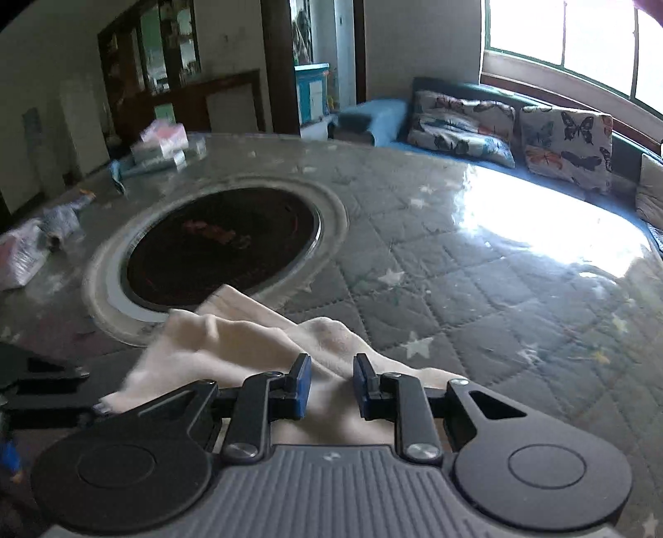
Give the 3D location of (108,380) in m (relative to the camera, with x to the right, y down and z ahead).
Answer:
(-0.170, 0.070, 0.175)

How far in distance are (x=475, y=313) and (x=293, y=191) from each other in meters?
0.269

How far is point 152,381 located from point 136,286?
168 mm

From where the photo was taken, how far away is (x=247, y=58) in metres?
1.974

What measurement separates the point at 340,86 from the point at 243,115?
85.90 inches

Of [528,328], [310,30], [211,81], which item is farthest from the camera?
[310,30]

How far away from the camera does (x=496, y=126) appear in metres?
1.387

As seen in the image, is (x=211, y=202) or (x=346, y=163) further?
(x=346, y=163)

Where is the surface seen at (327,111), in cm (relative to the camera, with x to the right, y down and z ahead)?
(-8.8, -238.0, 360.2)

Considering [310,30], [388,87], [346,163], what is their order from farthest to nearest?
[310,30] > [388,87] > [346,163]

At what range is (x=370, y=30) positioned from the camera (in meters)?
1.491

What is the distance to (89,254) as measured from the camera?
0.303 m

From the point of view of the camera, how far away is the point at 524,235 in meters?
0.290

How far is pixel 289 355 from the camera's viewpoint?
15.1cm

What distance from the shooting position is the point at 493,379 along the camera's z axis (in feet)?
0.559

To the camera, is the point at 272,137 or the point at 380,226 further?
the point at 272,137

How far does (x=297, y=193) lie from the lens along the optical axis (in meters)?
0.370

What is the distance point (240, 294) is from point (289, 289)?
0.128 feet

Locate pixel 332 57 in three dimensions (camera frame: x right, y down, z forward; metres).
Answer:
(-0.034, -3.275, 3.402)

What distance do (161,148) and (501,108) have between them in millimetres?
1733

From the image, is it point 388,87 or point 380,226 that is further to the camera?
point 388,87

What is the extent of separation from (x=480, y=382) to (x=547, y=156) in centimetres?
175.8

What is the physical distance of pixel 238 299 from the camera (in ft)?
0.723
